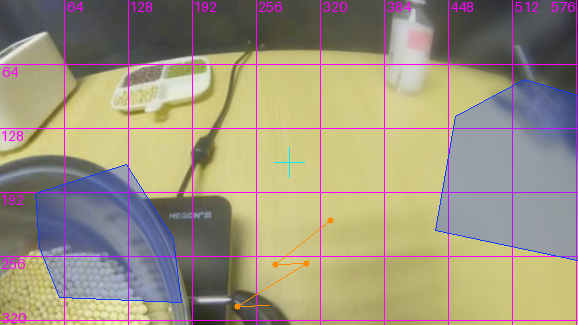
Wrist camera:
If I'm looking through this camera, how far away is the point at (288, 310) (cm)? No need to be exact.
21 centimeters
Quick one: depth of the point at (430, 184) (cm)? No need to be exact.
33 centimeters
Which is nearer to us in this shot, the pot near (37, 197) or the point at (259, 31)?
The pot near (37, 197)
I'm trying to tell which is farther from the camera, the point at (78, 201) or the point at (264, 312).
The point at (78, 201)
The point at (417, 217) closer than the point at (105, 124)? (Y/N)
Y
